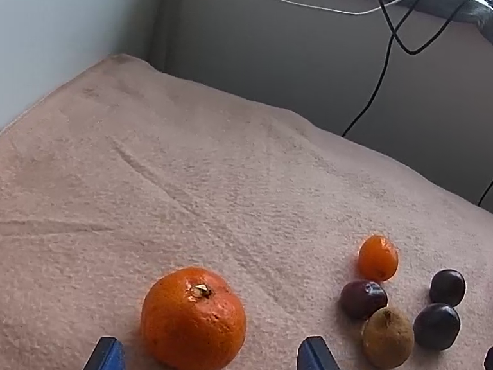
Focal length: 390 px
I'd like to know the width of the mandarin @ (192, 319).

4.0 centimeters

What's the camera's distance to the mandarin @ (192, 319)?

13.3 centimeters

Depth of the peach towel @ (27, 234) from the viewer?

16.8 centimeters

